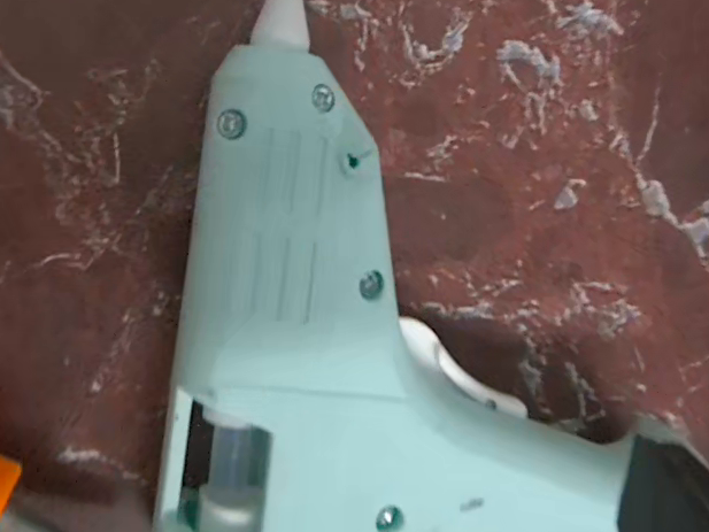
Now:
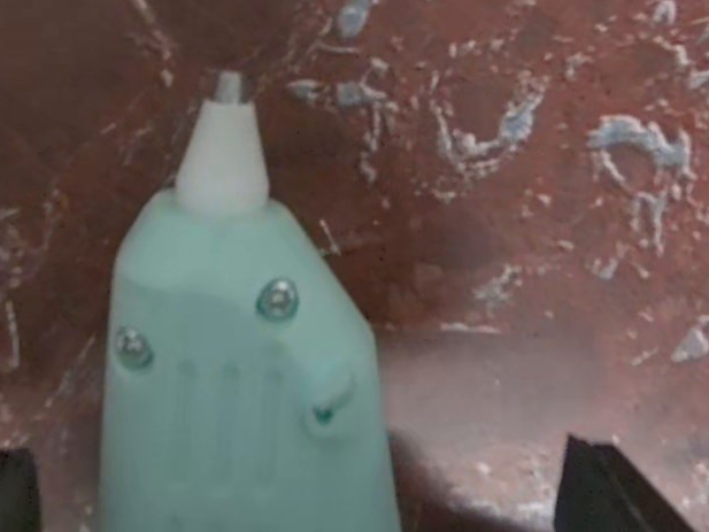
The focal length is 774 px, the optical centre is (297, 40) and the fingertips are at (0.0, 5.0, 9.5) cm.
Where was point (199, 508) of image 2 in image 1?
[274, 227]
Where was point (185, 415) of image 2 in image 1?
[267, 164]
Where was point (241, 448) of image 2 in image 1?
[302, 187]
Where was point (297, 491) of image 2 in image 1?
[335, 216]
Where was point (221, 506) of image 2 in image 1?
[288, 226]
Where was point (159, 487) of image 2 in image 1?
[248, 213]
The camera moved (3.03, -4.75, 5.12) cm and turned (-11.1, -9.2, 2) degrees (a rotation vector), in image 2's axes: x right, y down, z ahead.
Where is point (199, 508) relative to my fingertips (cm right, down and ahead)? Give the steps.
Match in image 1: (274, 227)
Lens distortion: small
With the camera's turn undone = (274, 227) rotated by (11.1, 9.2, -2) degrees = (402, 73)
Parallax in y = 73 − 508 = -435 px
Pixels from centre = 73 − 40 = 33 px
Depth = (focal length × move down − pixels from centre × move ahead) ÷ parallax = (774 × (-4.75) − 33 × 5.12) ÷ (-435) = (-3676.5 − 168.96) ÷ (-435) = -3845.46 ÷ (-435) = 8.8 cm
Right of the camera ≈ -1.1 cm
Down from the camera ≈ 5.0 cm
Offset = (right, down, depth) − fingertips = (-1.1, 5.0, 8.8) − (0.0, 5.0, 9.5) = (-1.1, 0.0, -0.7) cm
Would the fingertips close on that exact spot? yes
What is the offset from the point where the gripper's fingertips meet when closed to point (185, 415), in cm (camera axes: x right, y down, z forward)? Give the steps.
Match in image 1: (267, 164)
Lens distortion: small
With the camera's turn undone = (267, 164) rotated by (11.1, 9.2, -2) degrees = (393, 12)
Parallax in y = 12 − 415 = -403 px
Pixels from centre = 12 − 40 = -28 px
Depth = (focal length × move down − pixels from centre × move ahead) ÷ parallax = (774 × (-4.75) − (-28) × 5.12) ÷ (-403) = (-3676.5 − (-143.36)) ÷ (-403) = -3533.14 ÷ (-403) = 8.8 cm
Right of the camera ≈ -1.3 cm
Down from the camera ≈ 4.0 cm
Offset = (right, down, depth) − fingertips = (-1.3, 4.0, 8.8) − (0.0, 5.0, 9.5) = (-1.3, -1.0, -0.7) cm
Would the fingertips close on that exact spot? maybe
